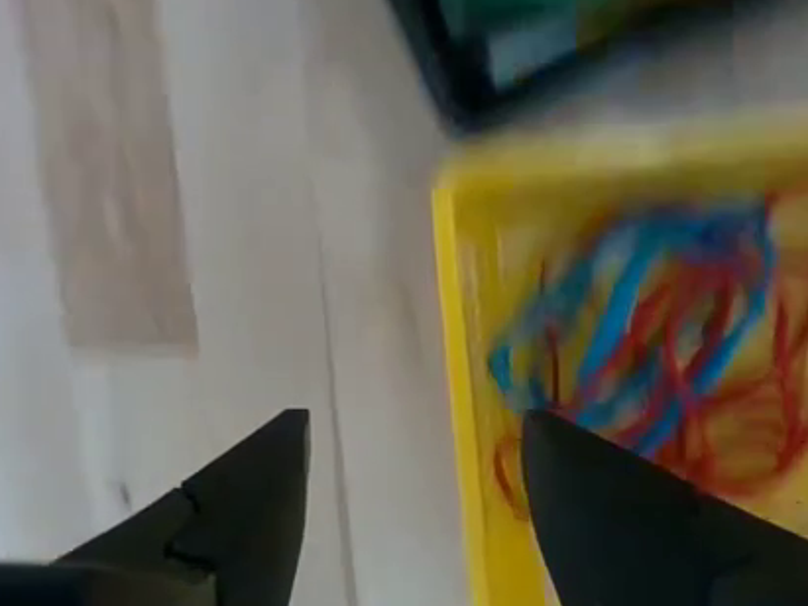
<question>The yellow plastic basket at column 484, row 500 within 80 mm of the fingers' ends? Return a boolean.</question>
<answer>true</answer>
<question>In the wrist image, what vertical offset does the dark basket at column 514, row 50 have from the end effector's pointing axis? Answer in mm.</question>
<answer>64 mm up</answer>
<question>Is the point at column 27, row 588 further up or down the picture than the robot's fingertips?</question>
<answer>down</answer>
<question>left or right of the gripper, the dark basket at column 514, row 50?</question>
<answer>right</answer>
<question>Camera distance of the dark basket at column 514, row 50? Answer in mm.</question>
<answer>approx. 158 mm</answer>
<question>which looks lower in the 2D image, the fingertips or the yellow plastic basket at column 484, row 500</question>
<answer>the yellow plastic basket at column 484, row 500</answer>
